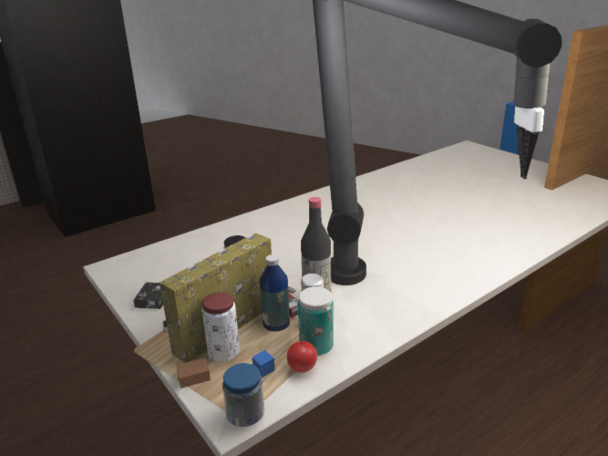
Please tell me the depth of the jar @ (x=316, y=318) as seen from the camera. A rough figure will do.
4 ft.

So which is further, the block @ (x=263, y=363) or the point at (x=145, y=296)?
The point at (x=145, y=296).

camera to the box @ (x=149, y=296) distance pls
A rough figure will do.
5 ft.

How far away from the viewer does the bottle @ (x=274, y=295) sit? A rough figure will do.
4 ft.

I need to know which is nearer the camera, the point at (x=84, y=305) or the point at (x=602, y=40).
The point at (x=602, y=40).

